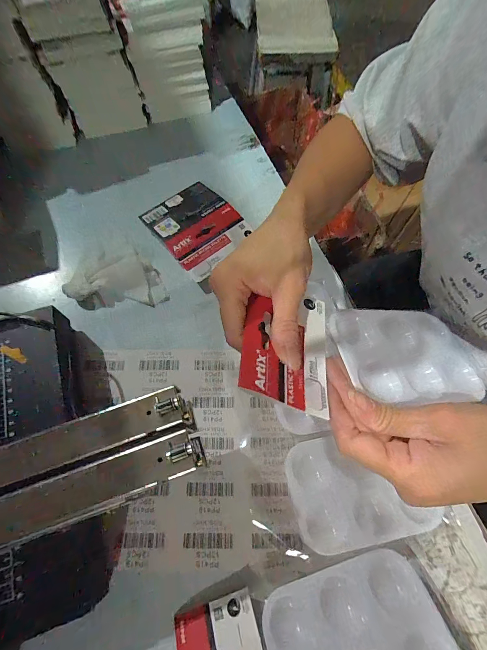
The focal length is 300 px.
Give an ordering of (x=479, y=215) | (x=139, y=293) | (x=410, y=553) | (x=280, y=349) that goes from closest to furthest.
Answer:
(x=280, y=349), (x=479, y=215), (x=410, y=553), (x=139, y=293)

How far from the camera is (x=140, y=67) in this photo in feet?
1.424

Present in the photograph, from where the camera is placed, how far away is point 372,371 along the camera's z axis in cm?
21.8

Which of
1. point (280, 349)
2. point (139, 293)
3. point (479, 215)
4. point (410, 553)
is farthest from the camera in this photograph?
point (139, 293)

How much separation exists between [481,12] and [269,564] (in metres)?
0.419

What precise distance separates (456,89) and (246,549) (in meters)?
0.386

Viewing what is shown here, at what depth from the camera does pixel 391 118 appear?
264 mm

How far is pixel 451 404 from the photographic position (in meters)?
0.174

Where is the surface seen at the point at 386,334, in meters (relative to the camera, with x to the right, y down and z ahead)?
(0.116, 0.008, 0.244)

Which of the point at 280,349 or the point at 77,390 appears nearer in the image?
the point at 280,349

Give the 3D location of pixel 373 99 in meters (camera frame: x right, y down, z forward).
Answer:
(0.117, -0.203, 0.279)

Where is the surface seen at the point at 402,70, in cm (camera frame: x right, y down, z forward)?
(12.8, -20.5, 25.1)

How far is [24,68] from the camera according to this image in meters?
0.393

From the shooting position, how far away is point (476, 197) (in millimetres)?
221

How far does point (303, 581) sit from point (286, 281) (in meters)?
0.236

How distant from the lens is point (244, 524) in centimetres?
26.2

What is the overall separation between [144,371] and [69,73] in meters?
0.413

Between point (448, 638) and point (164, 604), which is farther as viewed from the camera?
point (164, 604)

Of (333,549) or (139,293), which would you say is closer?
(333,549)

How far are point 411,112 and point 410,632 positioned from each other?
0.393 meters

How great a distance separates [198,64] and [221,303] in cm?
44.8

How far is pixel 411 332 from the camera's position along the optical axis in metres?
0.252

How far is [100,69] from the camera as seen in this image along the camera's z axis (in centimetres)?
41.3
